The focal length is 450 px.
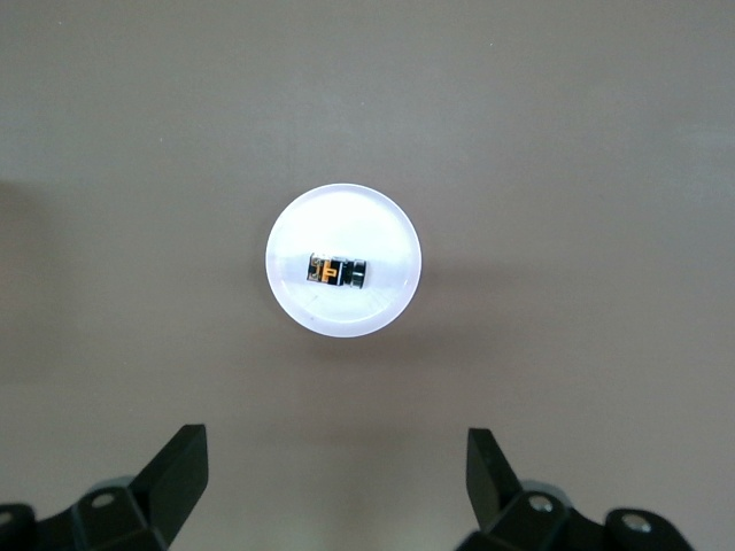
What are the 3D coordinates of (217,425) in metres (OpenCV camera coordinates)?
(-0.201, 0.195, 0.584)

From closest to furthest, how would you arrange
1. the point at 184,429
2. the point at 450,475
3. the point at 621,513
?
the point at 621,513
the point at 184,429
the point at 450,475

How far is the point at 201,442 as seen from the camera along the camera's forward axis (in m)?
0.146

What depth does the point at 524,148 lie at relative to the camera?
52.5 centimetres

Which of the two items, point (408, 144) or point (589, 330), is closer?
point (408, 144)

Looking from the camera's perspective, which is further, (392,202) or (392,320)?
(392,320)

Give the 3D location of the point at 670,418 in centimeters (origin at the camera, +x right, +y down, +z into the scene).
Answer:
(39.7, 18.7, 58.3)

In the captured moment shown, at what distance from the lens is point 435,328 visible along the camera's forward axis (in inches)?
22.19

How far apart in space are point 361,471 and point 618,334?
381 mm

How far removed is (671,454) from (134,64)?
32.73 inches

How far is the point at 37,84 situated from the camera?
0.506 m

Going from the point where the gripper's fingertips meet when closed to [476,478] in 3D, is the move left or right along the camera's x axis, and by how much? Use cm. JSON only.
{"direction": "right", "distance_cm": 4.3}

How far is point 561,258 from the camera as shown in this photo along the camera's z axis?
1.800 feet

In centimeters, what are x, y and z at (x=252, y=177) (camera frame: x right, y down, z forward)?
(-14.1, -11.9, 52.9)

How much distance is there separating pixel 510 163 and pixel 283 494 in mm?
521

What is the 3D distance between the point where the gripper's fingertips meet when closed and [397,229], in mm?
394

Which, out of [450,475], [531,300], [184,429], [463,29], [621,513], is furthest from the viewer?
[450,475]

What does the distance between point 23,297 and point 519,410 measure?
0.648 meters

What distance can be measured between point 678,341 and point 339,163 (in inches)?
19.15

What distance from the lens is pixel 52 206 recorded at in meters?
0.531

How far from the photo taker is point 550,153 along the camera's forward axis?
1.727 feet

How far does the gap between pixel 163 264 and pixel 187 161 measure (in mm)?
130

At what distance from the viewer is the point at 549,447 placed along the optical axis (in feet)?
1.936

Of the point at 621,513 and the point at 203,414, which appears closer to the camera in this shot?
the point at 621,513

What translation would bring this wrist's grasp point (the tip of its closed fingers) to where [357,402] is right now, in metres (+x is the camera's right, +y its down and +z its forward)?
(-0.006, 0.103, 0.416)

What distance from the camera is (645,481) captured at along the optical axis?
0.595 metres

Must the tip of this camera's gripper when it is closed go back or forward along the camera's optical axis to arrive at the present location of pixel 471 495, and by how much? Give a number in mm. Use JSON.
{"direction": "back", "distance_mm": 20}
